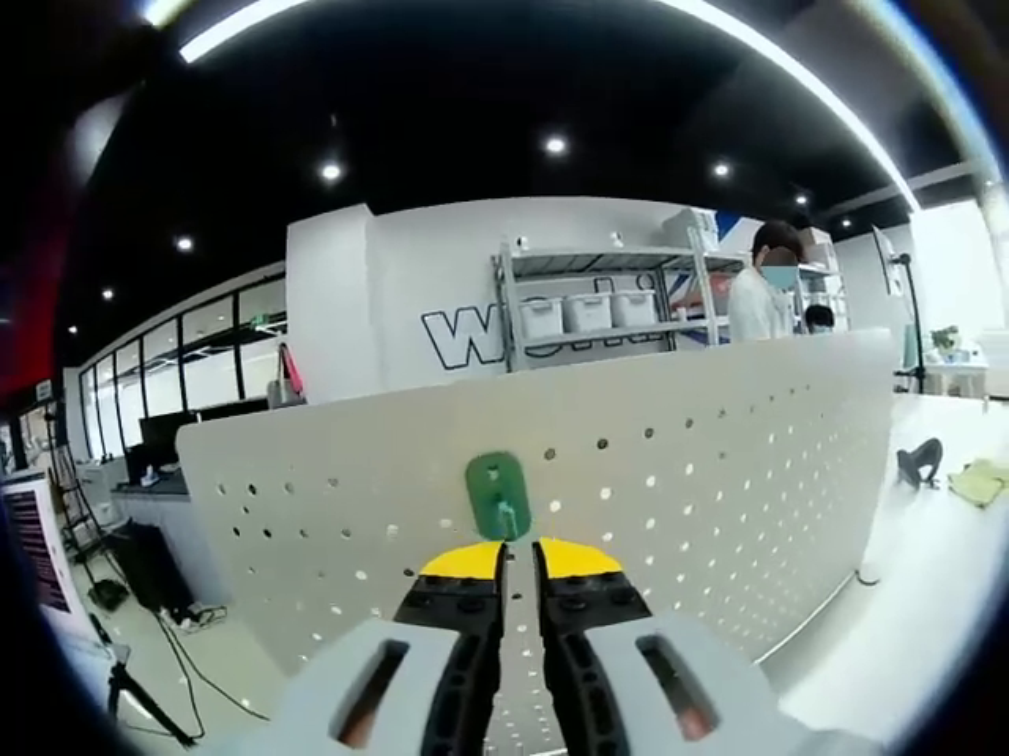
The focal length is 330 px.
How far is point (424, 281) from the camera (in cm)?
245.7
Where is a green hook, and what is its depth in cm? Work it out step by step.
Position in the image: (498, 495)
Endpoints: (469, 504), (527, 490)
Size in pixels = sqrt((527 - 469)^2 + (504 - 490)^2) = 60 px
Real size ≈ 2.7 cm
Depth = focal length * real size / size in pixels = 330 * 2.7 / 60 = 14.9 cm
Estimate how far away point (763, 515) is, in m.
0.17
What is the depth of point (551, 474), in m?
0.15
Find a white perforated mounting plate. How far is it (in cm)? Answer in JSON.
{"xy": [711, 459], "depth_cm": 16.3}
